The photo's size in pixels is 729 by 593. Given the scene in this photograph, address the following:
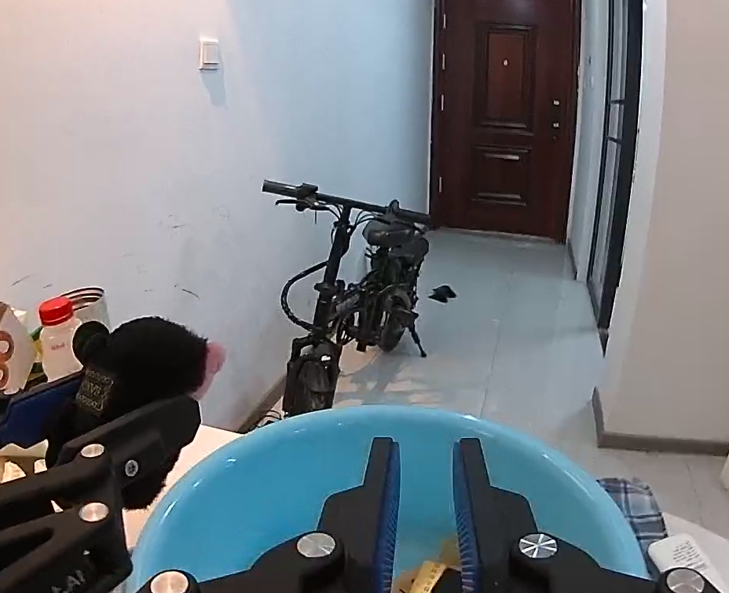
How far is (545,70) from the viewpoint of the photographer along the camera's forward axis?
328.1cm

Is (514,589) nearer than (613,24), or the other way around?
(514,589)

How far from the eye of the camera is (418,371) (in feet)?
6.682

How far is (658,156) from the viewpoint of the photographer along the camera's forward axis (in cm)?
111.4

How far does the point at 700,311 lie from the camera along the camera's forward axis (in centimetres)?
120.7

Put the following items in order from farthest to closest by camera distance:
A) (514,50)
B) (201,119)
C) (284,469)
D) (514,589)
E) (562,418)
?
(514,50), (562,418), (201,119), (284,469), (514,589)

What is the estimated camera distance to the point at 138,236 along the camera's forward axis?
1.094 meters

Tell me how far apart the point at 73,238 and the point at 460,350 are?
1.727 metres

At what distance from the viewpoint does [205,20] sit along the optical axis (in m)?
1.150

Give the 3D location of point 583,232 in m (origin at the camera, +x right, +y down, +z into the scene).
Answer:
(1.511, -0.466, 3.101)

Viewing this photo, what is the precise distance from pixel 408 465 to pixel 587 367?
6.266ft

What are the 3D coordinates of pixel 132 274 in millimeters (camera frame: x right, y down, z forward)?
(-572, -61, 1089)

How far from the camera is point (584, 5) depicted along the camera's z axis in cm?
290.7

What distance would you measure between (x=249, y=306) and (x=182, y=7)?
0.988m

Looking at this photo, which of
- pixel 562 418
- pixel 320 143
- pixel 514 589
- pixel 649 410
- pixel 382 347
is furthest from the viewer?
pixel 382 347

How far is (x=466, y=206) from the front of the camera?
3.888m

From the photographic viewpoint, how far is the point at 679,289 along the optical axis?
1213 mm

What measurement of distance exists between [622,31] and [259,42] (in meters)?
1.889

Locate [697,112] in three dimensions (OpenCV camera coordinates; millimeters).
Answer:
(893, -529, 1024)

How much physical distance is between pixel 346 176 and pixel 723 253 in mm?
1676

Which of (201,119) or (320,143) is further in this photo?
(320,143)

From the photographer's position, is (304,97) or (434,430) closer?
(434,430)

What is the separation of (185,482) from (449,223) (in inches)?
151.95
